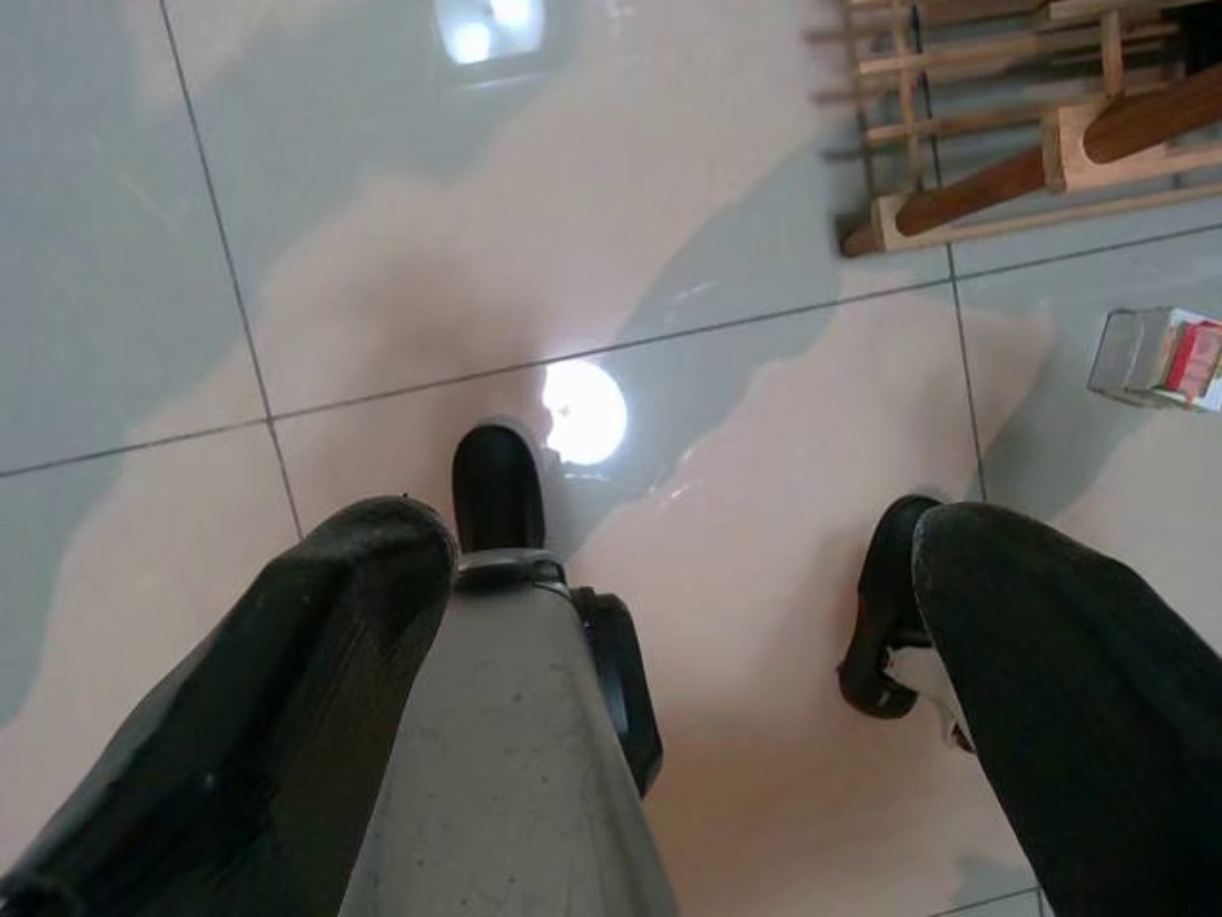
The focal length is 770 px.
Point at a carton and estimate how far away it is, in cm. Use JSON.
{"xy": [1154, 356], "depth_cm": 63.6}
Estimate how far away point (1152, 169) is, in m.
0.399
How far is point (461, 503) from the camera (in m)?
0.635
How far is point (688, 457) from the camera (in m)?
0.677
